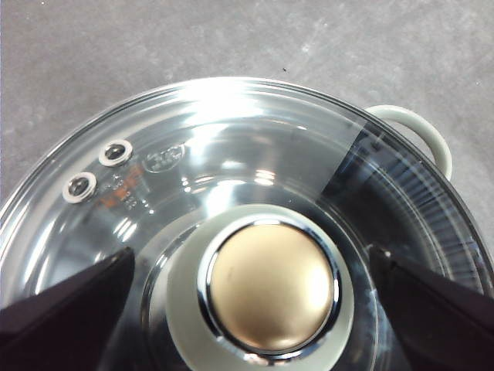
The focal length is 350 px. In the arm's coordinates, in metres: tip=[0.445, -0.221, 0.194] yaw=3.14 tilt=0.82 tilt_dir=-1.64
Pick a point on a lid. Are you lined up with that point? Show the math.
Lid: pixel (191, 151)
Where the gripper would land if lowered straight down: (252, 257)
Gap right in the image ≈ -0.033 m
Gap up in the image ≈ 0.076 m
Image right, in the arm's axes = (cos(yaw), sin(yaw)) = (cos(3.14), sin(3.14)) = (-1.000, 0.002)
Image up, in the arm's axes = (-sin(yaw), cos(yaw)) = (-0.002, -1.000)
Move = gap right × image right + gap up × image up = -0.033 × (-1.000, 0.002) + 0.076 × (-0.002, -1.000) = (0.033, -0.076) m
Goal = tip + move = (0.445, -0.221) + (0.033, -0.076) = (0.478, -0.297) m
Length of the move = √(0.033² + (-0.076)²) = 0.083 m
Lined up (within 0.02 m)? 0.083 ≥ 0.02, so no
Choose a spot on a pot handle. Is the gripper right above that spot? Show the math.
Pot handle: pixel (404, 116)
Where the gripper would land if lowered straight down: (252, 257)
Gap right in the image ≈ 0.103 m
Gap up in the image ≈ 0.106 m
Image right, in the arm's axes = (cos(yaw), sin(yaw)) = (cos(3.14), sin(3.14)) = (-1.000, 0.002)
Image up, in the arm's axes = (-sin(yaw), cos(yaw)) = (-0.002, -1.000)
Move = gap right × image right + gap up × image up = 0.103 × (-1.000, 0.002) + 0.106 × (-0.002, -1.000) = (-0.103, -0.106) m
Goal = tip + move = (0.445, -0.221) + (-0.103, -0.106) = (0.342, -0.327) m
Length of the move = √((-0.103)² + (-0.106)²) = 0.148 m
Lined up (within 0.02 m)? 0.148 ≥ 0.02, so no
